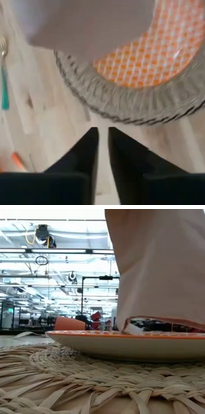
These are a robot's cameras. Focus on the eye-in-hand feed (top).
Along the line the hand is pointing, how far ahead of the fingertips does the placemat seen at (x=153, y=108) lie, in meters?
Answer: 0.233 meters ahead.
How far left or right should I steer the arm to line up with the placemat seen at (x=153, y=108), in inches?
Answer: Should be 4.6 inches right.
